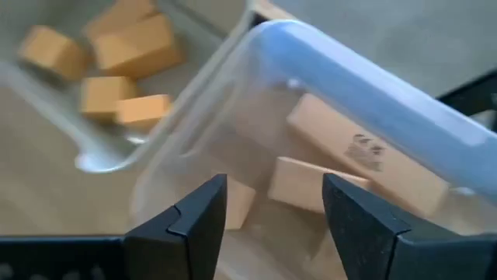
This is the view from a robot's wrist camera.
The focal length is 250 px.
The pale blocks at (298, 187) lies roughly 0.06 m from the fingertips.
